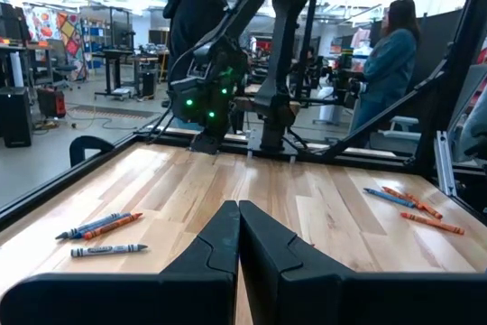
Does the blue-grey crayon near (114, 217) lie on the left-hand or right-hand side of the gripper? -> Left
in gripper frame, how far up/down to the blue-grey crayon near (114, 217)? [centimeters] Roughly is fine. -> 17 cm down
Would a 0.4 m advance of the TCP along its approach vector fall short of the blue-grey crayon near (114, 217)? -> No
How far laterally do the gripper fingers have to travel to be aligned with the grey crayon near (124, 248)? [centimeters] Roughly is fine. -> 13 cm left
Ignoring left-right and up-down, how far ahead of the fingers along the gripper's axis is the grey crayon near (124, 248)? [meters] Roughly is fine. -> 0.22 m
